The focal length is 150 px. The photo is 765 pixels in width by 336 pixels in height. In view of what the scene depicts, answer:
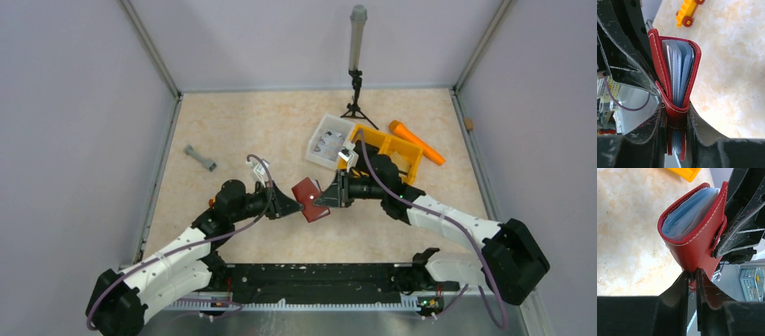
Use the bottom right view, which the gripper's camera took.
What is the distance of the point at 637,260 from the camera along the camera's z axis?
295mm

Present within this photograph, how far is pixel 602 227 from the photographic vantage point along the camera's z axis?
9.77 inches

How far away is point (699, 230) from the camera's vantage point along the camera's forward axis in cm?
10.6

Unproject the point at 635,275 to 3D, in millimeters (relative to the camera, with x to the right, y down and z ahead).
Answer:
(-83, 44, 288)

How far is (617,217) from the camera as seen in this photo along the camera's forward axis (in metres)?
0.270

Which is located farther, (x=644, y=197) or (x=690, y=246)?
(x=644, y=197)

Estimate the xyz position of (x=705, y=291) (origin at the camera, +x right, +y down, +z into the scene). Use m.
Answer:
(0.015, 0.024, 0.091)

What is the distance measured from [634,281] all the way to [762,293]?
84.4cm

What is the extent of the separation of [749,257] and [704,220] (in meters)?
0.381

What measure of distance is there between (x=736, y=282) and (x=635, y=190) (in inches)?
26.03

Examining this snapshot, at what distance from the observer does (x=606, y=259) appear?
248 mm

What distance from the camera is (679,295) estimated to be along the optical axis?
84 millimetres

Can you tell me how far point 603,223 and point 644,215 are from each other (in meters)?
0.089

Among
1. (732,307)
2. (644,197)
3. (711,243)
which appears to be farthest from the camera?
(644,197)

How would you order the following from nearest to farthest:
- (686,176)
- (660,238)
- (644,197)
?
(644,197) < (660,238) < (686,176)

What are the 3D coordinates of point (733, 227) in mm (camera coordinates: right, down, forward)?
(57, -27, 156)

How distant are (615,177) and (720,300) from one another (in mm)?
286

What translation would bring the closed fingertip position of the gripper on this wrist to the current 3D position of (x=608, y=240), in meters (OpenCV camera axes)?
(-0.129, -0.037, 0.105)

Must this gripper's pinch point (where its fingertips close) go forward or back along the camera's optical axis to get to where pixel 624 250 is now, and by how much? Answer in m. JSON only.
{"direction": "forward", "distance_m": 0.126}

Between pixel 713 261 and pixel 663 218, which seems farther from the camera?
pixel 713 261

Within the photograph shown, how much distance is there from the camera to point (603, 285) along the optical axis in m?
0.241

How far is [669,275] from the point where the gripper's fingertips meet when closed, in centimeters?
22.2

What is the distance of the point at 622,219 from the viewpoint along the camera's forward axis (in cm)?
27.7

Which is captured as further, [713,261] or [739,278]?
[739,278]

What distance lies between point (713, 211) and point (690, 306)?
346 mm

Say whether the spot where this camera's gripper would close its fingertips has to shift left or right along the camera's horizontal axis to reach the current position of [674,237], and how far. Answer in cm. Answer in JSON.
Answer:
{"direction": "left", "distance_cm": 1.8}

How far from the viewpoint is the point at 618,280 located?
261 mm
